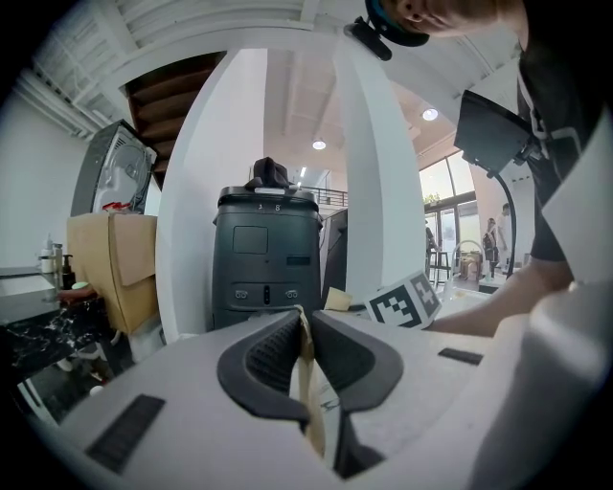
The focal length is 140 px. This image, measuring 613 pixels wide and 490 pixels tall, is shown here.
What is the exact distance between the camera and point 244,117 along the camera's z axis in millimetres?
1138

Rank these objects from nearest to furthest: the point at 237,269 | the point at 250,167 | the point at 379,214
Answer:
the point at 379,214 → the point at 237,269 → the point at 250,167

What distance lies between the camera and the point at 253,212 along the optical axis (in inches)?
24.49

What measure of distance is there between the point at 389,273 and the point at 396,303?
0.26 meters

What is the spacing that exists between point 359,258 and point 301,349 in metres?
0.47

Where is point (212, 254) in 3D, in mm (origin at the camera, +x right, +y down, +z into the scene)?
(-601, 68, 826)

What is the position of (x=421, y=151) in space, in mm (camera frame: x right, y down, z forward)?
(4601, -3671, 4268)

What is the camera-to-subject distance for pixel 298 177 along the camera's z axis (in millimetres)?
6190

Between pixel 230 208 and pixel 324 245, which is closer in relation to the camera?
pixel 230 208

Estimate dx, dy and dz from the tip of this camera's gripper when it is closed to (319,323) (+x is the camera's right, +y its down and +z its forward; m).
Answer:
(0.001, 0.003, -0.017)

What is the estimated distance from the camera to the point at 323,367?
0.09m

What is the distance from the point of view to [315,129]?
14.902ft

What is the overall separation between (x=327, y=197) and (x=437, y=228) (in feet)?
15.70

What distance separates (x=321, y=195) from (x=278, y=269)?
6.25m

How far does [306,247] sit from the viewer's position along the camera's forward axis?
690 millimetres

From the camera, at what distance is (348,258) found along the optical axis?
2.017 feet

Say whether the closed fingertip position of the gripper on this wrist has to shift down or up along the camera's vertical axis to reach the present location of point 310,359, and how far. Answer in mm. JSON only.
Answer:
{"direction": "down", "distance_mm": 38}

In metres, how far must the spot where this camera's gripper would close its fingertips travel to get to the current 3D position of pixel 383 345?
0.06

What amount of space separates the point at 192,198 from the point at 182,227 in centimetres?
15.7

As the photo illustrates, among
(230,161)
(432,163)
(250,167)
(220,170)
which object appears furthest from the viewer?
(432,163)

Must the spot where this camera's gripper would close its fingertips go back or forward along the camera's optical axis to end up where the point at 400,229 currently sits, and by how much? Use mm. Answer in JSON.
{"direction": "forward", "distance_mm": 299}

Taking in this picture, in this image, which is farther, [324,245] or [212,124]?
[324,245]

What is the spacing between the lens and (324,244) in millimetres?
1164

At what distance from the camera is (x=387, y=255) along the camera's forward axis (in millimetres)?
395

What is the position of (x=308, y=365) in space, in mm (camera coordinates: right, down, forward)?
(2, 97, 95)

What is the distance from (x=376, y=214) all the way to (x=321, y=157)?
21.385 ft

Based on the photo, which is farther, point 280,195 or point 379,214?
point 280,195
